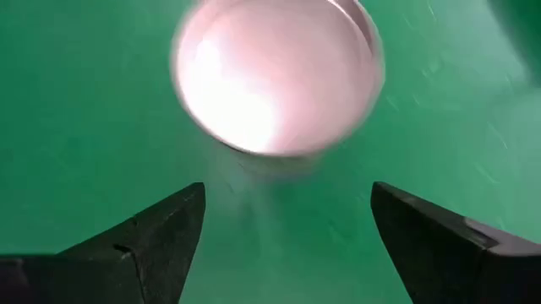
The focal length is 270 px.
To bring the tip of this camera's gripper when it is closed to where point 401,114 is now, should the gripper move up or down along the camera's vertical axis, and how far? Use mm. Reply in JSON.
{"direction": "up", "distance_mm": 44}

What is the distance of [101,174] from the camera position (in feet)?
0.615

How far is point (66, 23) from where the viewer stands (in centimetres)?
21.0

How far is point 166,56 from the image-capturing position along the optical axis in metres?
0.202

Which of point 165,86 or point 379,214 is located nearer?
point 379,214

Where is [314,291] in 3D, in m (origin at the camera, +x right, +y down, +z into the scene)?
(0.027, 0.084, 0.166)

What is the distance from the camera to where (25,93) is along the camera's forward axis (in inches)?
7.91

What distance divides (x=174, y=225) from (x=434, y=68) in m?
0.198

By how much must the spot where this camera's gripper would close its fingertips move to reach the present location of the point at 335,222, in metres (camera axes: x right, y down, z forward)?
(0.031, 0.025, 0.065)

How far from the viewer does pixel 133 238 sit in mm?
64

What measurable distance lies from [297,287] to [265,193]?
0.196 feet

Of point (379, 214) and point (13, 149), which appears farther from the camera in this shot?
point (13, 149)

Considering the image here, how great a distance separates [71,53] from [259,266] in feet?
0.676

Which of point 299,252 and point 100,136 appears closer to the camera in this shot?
point 299,252

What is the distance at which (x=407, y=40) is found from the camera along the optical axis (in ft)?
0.644

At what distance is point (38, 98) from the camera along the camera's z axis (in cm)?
20.0

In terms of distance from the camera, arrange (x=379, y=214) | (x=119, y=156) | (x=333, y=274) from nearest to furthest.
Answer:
(x=379, y=214) → (x=333, y=274) → (x=119, y=156)

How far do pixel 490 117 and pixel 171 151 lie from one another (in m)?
0.216

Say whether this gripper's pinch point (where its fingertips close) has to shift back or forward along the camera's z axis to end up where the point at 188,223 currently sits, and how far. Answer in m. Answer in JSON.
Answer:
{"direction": "back", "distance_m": 0.022}

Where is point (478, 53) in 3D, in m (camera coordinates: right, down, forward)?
(0.147, -0.070, 0.192)

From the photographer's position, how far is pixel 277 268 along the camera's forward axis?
170 millimetres

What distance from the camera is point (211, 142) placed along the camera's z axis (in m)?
0.188

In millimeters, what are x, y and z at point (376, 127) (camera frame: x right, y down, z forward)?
(72, -17, 185)

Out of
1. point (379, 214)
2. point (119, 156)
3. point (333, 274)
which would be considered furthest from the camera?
point (119, 156)

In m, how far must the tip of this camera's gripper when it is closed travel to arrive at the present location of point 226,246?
0.085

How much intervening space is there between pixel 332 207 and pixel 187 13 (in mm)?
176

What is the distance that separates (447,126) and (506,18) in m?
0.095
